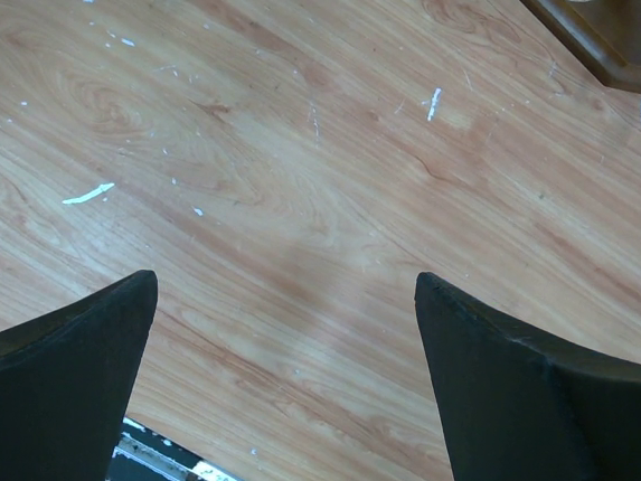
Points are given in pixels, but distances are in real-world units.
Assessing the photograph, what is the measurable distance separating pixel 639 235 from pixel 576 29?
0.546 ft

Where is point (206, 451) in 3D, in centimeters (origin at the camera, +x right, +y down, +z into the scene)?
(-7.5, 13.9, 28.5)

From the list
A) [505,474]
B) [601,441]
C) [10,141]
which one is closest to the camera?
[601,441]

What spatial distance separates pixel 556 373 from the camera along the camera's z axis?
7.1cm

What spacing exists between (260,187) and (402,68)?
13.7cm

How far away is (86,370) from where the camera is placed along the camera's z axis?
101mm

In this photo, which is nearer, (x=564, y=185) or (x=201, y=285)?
(x=201, y=285)

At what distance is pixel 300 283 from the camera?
0.30 metres

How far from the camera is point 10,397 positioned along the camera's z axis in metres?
0.07

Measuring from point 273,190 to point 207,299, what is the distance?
0.281 feet

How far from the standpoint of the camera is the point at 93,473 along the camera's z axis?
105 mm

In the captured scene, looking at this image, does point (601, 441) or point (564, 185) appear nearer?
point (601, 441)

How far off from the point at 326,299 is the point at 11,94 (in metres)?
0.25

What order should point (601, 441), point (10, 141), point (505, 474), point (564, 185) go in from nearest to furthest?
1. point (601, 441)
2. point (505, 474)
3. point (10, 141)
4. point (564, 185)

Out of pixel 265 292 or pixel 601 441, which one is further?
pixel 265 292

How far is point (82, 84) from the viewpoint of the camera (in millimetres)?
279

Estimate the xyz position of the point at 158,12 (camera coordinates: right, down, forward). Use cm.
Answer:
(-11.2, -15.7, 28.9)

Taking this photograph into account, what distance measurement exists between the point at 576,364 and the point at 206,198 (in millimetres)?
251

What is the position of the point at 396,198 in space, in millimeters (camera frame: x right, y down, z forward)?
(54, -30, 314)

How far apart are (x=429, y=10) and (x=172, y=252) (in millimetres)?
258

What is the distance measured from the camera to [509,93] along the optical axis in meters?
0.33

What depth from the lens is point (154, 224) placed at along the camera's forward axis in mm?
284

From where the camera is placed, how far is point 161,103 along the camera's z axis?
0.29 metres
